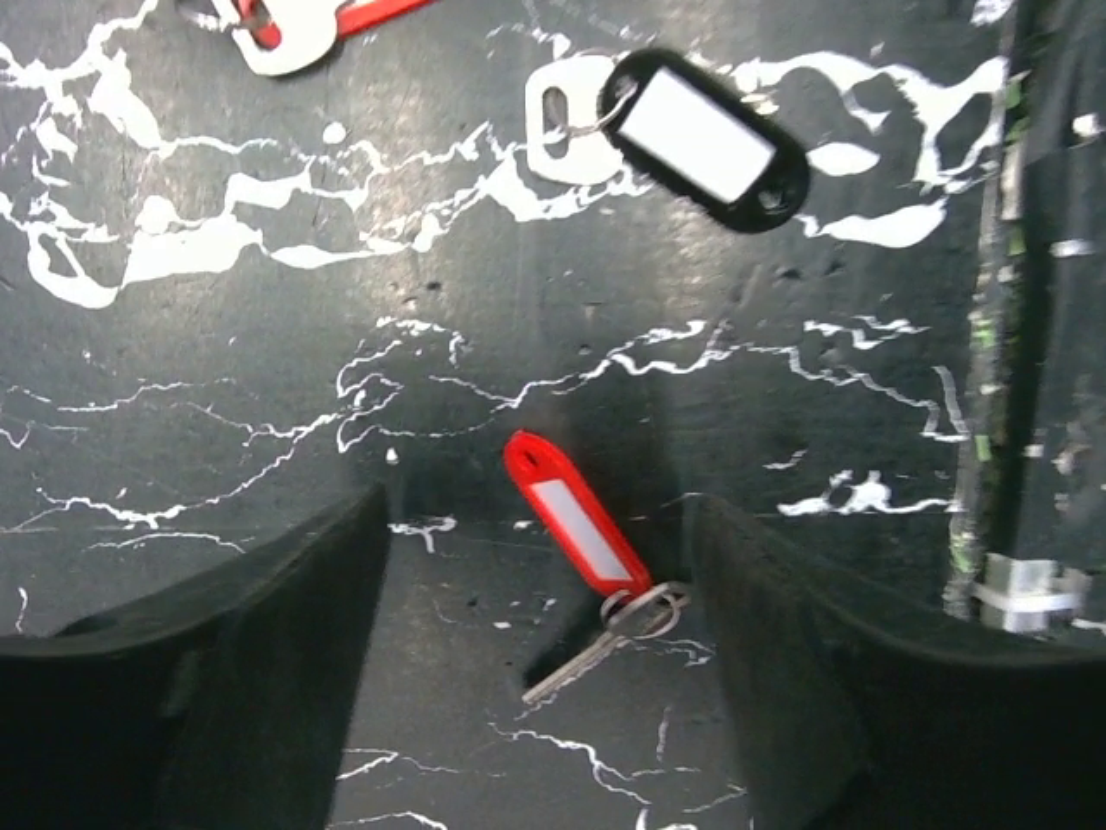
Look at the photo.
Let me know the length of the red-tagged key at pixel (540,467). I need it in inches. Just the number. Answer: 1.8
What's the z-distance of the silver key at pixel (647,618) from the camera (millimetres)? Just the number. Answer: 163
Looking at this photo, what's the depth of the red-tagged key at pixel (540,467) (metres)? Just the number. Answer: 0.156
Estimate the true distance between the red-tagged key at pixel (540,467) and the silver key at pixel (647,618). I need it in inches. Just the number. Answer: 1.8
